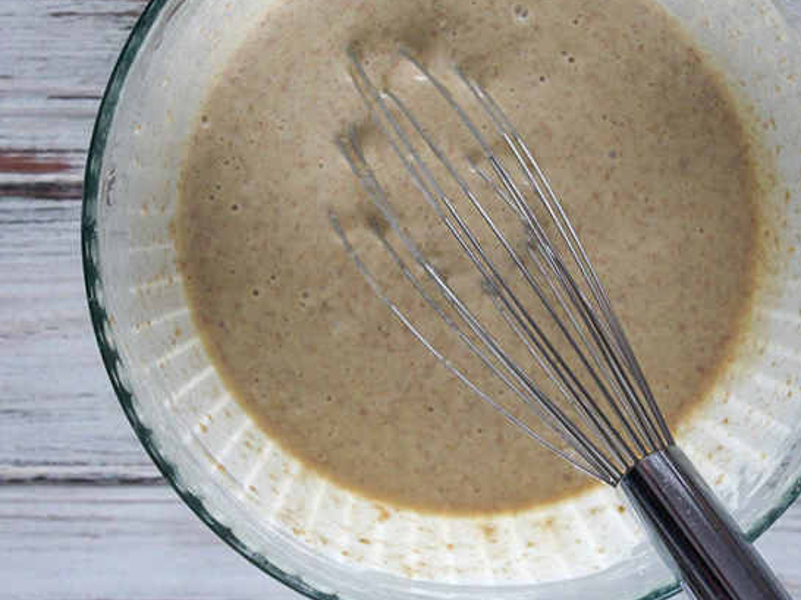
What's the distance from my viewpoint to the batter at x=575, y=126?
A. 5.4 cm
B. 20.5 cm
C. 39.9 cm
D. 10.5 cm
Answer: C.
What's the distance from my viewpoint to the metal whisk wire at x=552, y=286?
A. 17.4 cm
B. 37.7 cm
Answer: B.
